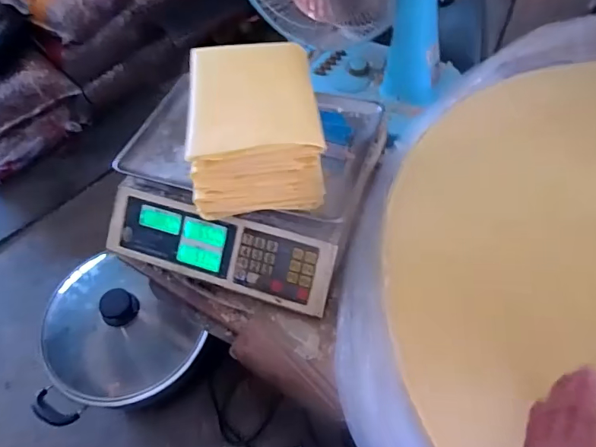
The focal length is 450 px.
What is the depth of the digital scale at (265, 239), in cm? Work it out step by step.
Edges: (116, 156), (350, 232)
True span ~ 36.0 cm
Apparent span = sqrt((350 - 116)**2 + (232 - 156)**2) = 246 px
Depth = focal length * true span / apparent span = 450 * 36.0 / 246 = 65.9 cm
